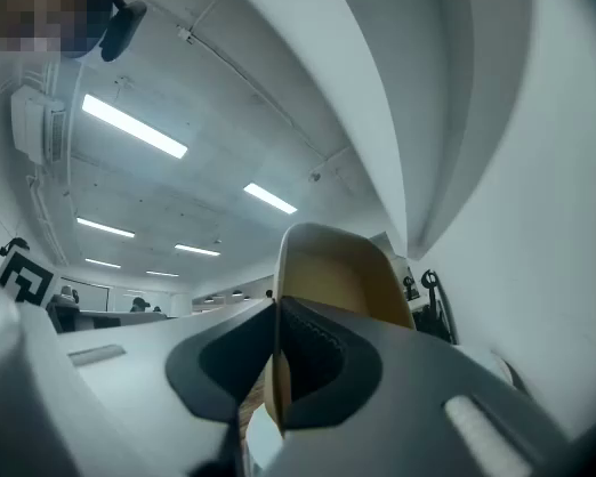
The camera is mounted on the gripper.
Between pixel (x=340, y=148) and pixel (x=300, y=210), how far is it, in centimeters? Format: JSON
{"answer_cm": 198.7}

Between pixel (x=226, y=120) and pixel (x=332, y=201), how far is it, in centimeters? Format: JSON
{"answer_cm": 289.7}

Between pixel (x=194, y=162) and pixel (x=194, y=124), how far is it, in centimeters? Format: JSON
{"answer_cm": 69.9}

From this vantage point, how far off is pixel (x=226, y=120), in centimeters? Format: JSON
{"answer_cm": 181.5}

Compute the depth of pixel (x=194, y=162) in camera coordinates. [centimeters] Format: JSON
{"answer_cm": 230.4}

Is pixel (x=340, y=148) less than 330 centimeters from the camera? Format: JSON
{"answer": true}

